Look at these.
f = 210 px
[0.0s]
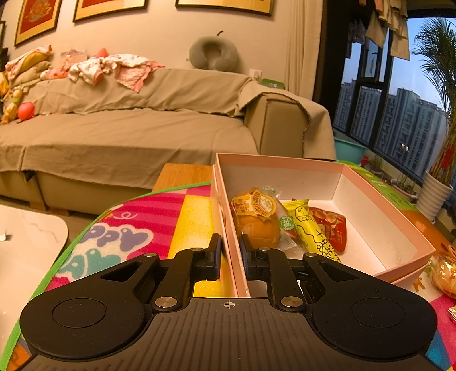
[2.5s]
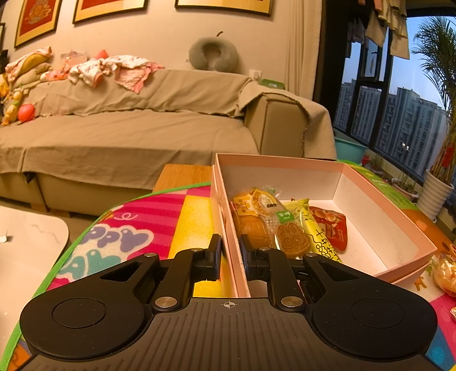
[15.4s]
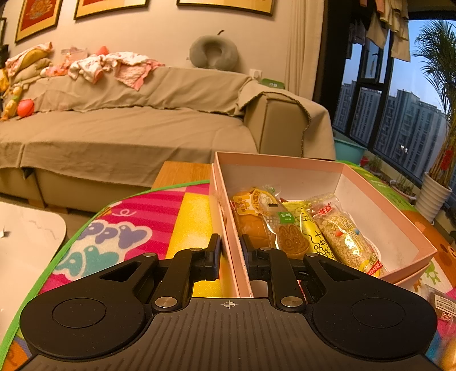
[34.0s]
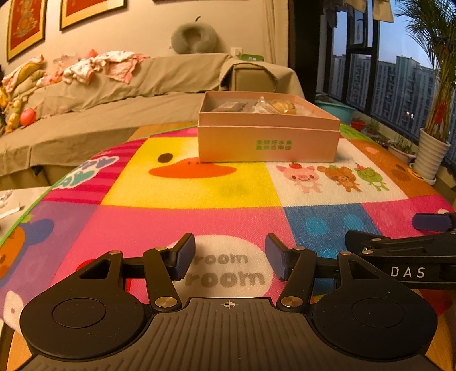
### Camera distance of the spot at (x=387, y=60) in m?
1.713

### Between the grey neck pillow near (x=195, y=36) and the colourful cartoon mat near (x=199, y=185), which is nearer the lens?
colourful cartoon mat

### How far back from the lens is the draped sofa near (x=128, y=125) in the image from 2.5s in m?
0.844

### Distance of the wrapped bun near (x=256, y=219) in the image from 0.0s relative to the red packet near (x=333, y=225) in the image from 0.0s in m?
0.105

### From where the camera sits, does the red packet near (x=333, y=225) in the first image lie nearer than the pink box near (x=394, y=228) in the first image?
no

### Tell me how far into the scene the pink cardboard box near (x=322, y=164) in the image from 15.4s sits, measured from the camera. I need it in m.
0.274

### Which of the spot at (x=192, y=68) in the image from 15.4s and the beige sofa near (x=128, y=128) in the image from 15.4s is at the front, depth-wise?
beige sofa near (x=128, y=128) in the image from 15.4s

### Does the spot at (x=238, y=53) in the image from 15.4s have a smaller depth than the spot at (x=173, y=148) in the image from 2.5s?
no

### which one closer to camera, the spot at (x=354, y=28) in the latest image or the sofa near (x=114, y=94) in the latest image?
sofa near (x=114, y=94) in the latest image

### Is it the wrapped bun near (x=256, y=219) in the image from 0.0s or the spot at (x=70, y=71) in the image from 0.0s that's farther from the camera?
spot at (x=70, y=71) in the image from 0.0s

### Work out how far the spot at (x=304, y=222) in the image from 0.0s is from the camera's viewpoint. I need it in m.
0.208

